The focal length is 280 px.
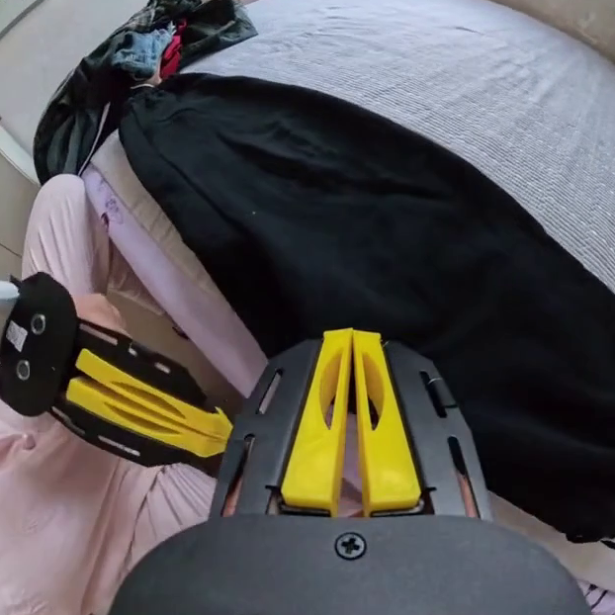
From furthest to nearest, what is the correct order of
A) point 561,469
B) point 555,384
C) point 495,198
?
point 495,198
point 555,384
point 561,469

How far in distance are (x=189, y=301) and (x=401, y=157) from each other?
334 mm

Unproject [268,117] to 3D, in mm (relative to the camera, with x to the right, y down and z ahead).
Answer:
(-76, -317, 411)

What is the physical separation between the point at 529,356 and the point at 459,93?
575 mm

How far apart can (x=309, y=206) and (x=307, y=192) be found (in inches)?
0.96

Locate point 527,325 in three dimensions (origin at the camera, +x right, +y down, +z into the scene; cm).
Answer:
(21.1, 1.4, 21.3)

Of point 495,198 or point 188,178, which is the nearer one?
point 495,198

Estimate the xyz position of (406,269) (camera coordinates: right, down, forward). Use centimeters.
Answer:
(10.2, -4.1, 27.6)

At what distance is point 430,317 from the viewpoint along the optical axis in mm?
252

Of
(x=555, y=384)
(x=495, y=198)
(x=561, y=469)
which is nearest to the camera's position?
(x=561, y=469)

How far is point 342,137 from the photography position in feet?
1.17

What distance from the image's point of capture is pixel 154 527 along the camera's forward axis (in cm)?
26.6

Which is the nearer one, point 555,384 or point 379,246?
point 555,384

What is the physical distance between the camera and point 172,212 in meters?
0.36

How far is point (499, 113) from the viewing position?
404 millimetres

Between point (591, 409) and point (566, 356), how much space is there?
6.0cm

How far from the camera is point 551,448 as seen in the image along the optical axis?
6.11 inches

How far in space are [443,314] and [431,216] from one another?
121 mm

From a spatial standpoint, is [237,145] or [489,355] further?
[237,145]

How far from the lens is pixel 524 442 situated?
6.70 inches

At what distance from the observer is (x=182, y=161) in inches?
15.88

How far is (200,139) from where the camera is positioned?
423 mm

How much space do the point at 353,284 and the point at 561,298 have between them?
225 millimetres
